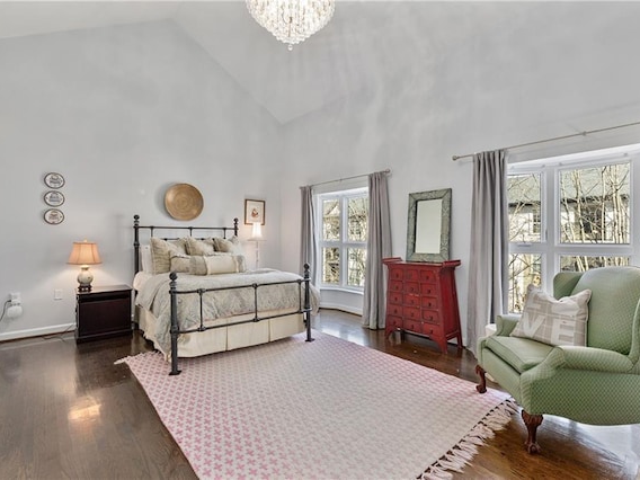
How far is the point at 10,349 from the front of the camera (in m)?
3.67

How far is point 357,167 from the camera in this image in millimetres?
5041

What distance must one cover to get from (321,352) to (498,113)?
313 cm

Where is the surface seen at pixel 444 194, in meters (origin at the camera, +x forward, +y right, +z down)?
(3.97, 1.47, -0.54)

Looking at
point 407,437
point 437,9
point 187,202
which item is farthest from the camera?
point 187,202

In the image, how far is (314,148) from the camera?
576cm

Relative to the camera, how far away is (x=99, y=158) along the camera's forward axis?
4552 mm

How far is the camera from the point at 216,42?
518 cm

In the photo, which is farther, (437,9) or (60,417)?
(437,9)

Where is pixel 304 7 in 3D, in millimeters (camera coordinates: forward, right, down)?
(2699, -122, -1866)

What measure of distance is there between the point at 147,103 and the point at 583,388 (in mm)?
5766

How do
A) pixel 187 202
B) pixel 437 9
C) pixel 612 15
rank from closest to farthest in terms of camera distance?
pixel 612 15 < pixel 437 9 < pixel 187 202

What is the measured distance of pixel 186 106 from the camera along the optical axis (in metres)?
5.30

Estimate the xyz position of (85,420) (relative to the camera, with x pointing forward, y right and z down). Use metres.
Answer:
(2.26, -1.57, 1.21)

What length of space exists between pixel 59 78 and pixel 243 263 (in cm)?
330

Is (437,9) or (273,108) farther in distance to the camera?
(273,108)

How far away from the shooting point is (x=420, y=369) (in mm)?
3130

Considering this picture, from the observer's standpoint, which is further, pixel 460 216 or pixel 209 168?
pixel 209 168

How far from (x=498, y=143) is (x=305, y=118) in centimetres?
340

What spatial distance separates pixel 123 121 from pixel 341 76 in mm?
3152

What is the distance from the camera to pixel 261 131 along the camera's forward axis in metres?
6.19

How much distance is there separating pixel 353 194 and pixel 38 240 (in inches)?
169

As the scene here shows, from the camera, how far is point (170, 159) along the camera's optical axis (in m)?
5.14
